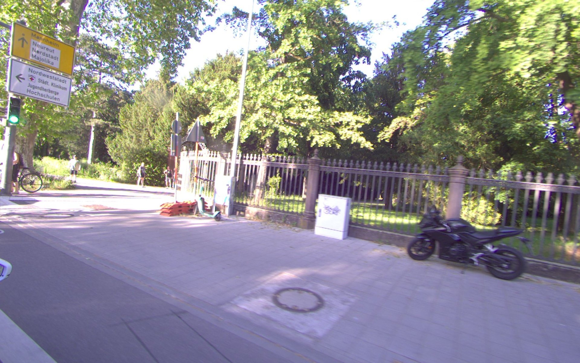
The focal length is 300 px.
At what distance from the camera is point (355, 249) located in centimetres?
673

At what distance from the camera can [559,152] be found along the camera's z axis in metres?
15.9

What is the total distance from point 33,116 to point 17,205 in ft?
20.1

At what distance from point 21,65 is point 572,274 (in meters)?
15.7

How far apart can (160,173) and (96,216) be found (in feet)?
57.2

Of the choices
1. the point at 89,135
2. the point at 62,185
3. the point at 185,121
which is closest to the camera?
the point at 62,185

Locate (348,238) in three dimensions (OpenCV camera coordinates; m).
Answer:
(1.49, 1.22, 7.77)

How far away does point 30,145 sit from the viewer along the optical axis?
13.1m

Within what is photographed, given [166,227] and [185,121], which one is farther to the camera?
[185,121]

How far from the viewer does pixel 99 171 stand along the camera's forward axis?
1280 inches

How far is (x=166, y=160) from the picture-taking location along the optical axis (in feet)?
81.8

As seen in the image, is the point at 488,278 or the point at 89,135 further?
the point at 89,135

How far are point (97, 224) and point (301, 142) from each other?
20.9 m

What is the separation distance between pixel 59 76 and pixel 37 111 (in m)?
3.32

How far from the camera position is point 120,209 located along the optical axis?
9.46 metres

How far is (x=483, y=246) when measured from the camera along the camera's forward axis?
5.51 meters

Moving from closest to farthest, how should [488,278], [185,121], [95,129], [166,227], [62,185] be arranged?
[488,278], [166,227], [62,185], [185,121], [95,129]

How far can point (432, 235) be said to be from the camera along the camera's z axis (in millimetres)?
5766

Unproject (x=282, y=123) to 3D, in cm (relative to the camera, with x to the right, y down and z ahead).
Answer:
(-33, -236, 1108)

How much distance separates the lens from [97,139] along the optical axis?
69089 millimetres

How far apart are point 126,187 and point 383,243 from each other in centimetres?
1748

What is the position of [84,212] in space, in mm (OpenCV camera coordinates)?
(-5920, 628, 8525)
